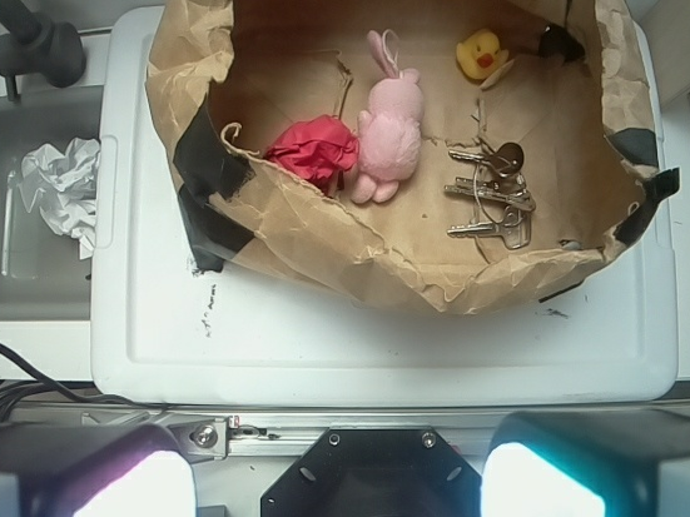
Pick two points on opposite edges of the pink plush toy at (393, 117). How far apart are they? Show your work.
Physical size ≈ 3.8 cm
Endpoints: (360, 115), (420, 120)
Size in the image = sqrt((420 - 360)^2 + (120 - 115)^2) = 60 px
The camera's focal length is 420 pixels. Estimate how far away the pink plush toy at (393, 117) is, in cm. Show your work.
Depth = focal length * physical size / size in the image = 420 * 3.8 / 60 = 26.6 cm
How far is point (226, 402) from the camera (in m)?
0.28
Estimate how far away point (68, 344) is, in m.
0.30
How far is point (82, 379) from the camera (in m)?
0.29
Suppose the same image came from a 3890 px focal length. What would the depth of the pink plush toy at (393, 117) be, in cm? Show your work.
Depth = focal length * physical size / size in the image = 3890 * 3.8 / 60 = 246.4 cm
